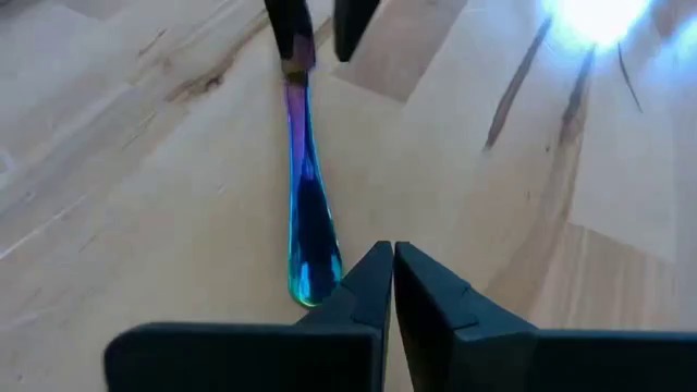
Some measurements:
depth order the point at (x=217, y=295) vs the point at (x=512, y=138) - farther = the point at (x=512, y=138)
depth at the point at (x=228, y=267) = 0.13 m
estimated depth of the point at (x=436, y=19) = 0.22 m
the point at (x=422, y=295) z-depth = 0.07 m
the point at (x=157, y=289) depth value = 0.12 m
estimated 3D distance, the point at (x=512, y=138) to the point at (x=436, y=19) = 0.10 m
viewer distance to the point at (x=620, y=232) = 0.15 m
